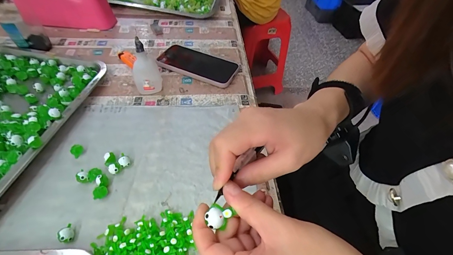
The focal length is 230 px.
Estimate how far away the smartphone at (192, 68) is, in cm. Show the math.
Opposite edges: (160, 54), (234, 77)
Physical span parallel to the image plane ≈ 15.9 cm
Span in pixels = √((234 − 160)² + (77 − 54)²) = 77 px
Distance = focal length × physical span / span in pixels = 230 × 15.9 / 77 = 47.5 cm
